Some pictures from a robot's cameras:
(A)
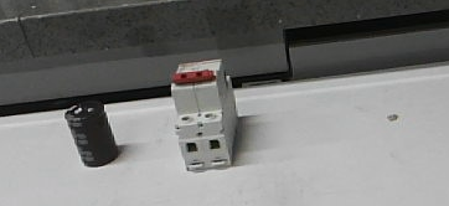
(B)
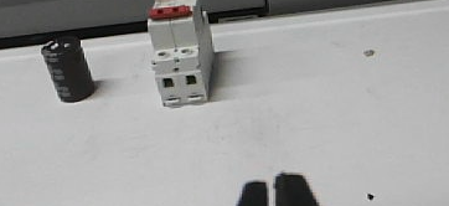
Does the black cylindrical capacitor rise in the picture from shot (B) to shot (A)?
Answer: no
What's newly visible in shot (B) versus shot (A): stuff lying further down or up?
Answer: down
